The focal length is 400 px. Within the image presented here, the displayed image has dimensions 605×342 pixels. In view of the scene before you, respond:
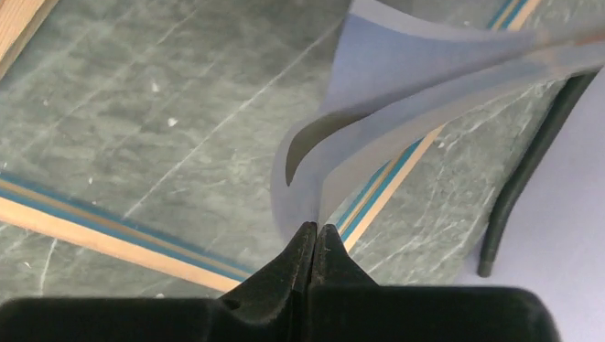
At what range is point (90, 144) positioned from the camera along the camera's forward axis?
10.95 inches

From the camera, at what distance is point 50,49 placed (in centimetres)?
24.7

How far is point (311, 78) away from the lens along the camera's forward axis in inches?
13.30

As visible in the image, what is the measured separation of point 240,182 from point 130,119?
101mm

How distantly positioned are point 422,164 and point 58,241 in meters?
0.356

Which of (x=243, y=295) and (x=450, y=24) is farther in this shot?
(x=450, y=24)

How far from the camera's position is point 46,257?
0.295 meters

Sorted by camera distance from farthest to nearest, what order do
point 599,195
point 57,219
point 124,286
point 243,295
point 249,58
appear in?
point 599,195, point 124,286, point 249,58, point 57,219, point 243,295

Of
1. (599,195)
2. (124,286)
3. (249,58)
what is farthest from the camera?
(599,195)

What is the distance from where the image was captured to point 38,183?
272 millimetres

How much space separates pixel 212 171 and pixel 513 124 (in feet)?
1.322

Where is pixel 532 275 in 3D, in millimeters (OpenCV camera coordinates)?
(338, 154, 553)

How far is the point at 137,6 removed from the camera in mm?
259

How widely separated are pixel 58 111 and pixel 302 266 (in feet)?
0.764

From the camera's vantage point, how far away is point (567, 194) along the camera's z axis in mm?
550

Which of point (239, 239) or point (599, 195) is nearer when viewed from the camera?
point (239, 239)

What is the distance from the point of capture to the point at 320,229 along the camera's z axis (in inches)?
5.22

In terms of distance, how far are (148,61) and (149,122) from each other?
4.2cm

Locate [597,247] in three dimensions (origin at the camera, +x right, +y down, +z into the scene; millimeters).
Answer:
(400, 104, 502)

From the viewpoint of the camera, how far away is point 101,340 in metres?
0.033

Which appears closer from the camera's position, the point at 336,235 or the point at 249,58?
the point at 336,235

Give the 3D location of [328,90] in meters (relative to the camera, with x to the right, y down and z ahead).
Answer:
(0.023, -0.071, 0.349)
